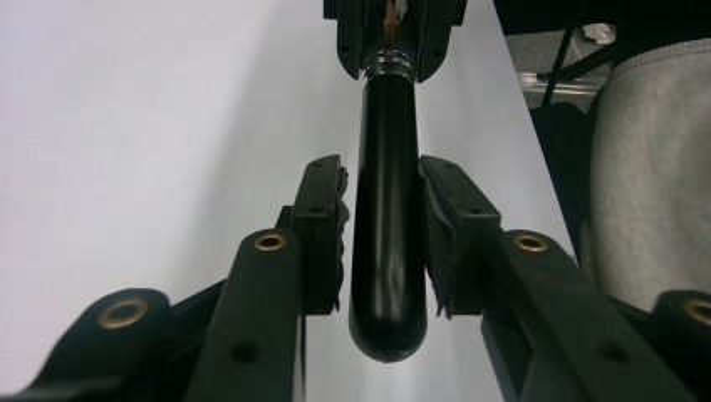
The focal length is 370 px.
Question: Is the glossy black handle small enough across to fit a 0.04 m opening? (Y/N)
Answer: Y

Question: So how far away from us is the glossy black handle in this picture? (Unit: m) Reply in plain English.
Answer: About 0.085 m from the camera.

